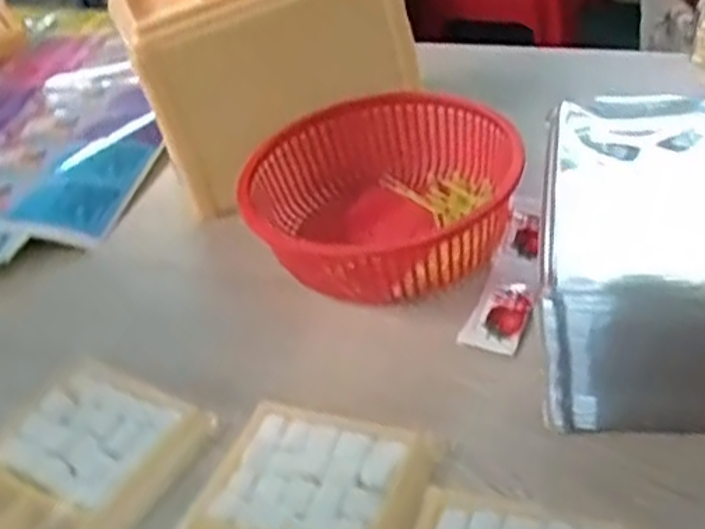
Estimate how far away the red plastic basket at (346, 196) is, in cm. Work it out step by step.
Opposite edges: (237, 183), (520, 183)
Real size ≈ 14.1 cm
Size in the image = 520 - 237 = 283 px
Focal length ≈ 930 px
Depth = focal length × real size / size in the image = 930 × 14.1 / 283 = 46.3 cm
